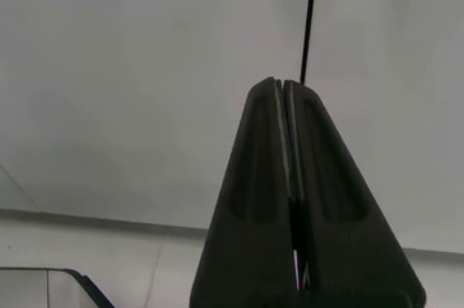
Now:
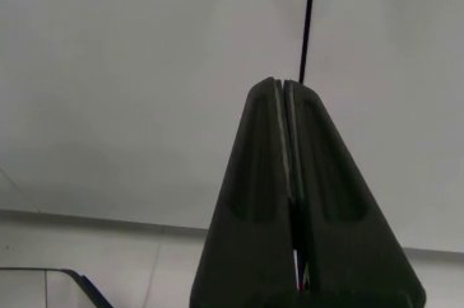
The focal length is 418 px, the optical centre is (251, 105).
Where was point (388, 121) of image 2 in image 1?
[389, 122]
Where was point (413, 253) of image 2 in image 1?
[414, 254]
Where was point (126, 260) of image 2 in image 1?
[128, 260]
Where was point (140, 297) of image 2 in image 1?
[142, 297]
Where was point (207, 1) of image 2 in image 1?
[208, 2]
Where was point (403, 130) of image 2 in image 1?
[404, 131]
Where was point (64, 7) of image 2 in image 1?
[66, 7]
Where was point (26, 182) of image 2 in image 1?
[28, 182]
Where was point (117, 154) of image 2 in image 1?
[119, 154]
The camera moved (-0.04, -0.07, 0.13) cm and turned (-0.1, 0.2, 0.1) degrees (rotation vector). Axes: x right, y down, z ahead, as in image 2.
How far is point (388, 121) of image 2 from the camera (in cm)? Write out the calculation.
Same point in image 1: (389, 122)
Lens distortion: small
Without the rotation = (389, 122) rotated by (0.1, -0.2, -0.1) degrees = (387, 121)
Parallax in x = 387 − 388 = -1 px, too small to triangulate
Estimated depth ≈ 41.9 cm
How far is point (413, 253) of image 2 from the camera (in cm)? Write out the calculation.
Same point in image 1: (414, 254)
Lens distortion: small
Without the rotation = (414, 254) rotated by (0.1, -0.2, -0.1) degrees = (412, 253)
Parallax in x = 412 − 413 = -1 px, too small to triangulate
Estimated depth ≈ 72.2 cm
